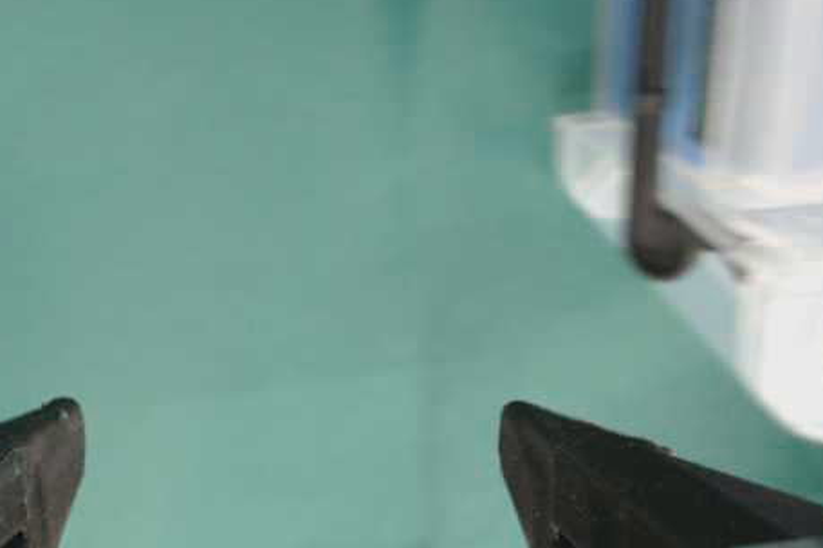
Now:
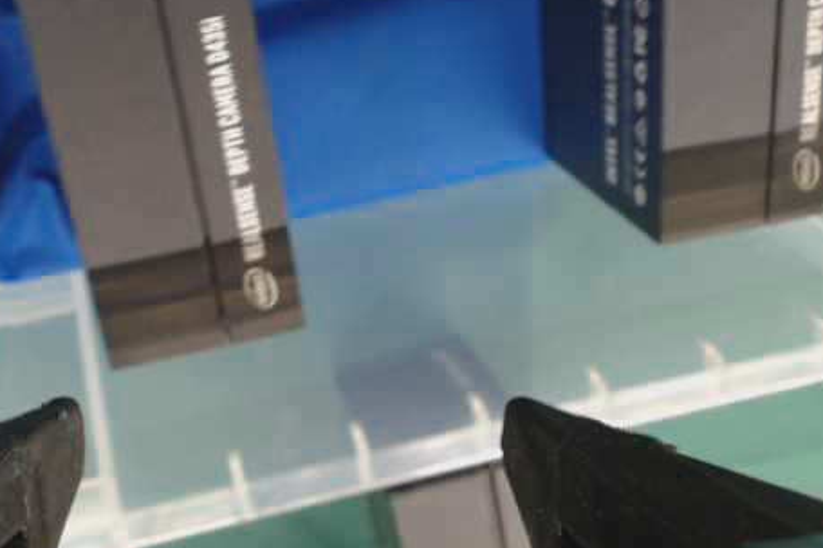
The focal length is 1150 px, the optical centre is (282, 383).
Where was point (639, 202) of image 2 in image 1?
out of view
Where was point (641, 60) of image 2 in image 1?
out of view
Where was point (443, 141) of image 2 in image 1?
out of view
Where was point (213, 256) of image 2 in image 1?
out of view
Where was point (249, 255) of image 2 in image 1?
out of view
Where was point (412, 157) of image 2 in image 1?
out of view
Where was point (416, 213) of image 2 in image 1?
out of view
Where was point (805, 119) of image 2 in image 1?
out of view
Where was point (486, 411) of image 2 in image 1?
out of view
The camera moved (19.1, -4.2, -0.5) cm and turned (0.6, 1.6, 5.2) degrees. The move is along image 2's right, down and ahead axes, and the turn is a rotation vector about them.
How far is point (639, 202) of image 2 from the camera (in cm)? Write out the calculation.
Same point in image 1: out of view, so can't triangulate
Depth by eye ~ 33.0 cm
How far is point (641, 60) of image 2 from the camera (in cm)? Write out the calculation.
Same point in image 1: out of view, so can't triangulate
Depth by eye ~ 31.2 cm
